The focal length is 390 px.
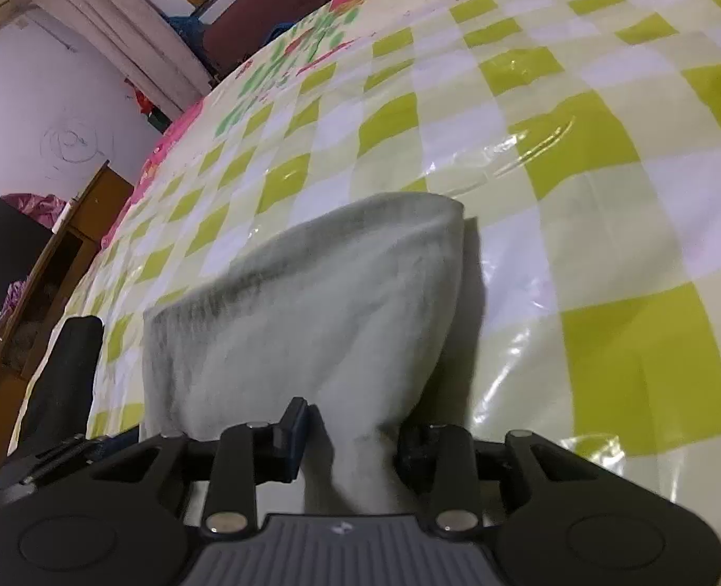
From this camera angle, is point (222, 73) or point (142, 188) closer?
point (142, 188)

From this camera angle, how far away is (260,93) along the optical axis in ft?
2.019

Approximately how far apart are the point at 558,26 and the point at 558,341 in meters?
0.276

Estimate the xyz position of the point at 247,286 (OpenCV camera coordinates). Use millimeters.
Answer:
(-55, -4, 185)

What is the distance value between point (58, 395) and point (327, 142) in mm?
432

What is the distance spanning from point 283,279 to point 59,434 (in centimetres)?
37.2

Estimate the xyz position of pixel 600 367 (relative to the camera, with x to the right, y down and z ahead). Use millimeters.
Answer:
(77, 22, 106)

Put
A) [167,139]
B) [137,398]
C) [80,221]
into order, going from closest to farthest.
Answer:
1. [137,398]
2. [167,139]
3. [80,221]

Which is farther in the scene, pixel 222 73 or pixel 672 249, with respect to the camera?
pixel 222 73

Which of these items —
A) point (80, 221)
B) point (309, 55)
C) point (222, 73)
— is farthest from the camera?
point (222, 73)

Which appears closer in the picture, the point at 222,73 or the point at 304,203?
the point at 304,203

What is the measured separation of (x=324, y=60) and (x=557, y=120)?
1.438ft

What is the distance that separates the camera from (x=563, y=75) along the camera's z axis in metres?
0.187

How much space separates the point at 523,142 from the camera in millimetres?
176

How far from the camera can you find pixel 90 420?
34.3 cm

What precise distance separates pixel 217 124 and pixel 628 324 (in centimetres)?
77.7

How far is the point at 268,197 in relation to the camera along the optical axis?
0.329m

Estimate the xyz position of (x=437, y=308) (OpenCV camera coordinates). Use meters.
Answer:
(0.026, 0.005, 0.130)

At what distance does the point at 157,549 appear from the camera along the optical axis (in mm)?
43

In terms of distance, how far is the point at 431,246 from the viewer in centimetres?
14.4

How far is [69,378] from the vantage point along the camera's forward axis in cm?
38.3

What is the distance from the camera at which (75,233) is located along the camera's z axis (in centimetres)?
127.5

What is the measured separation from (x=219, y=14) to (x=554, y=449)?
8.396 feet
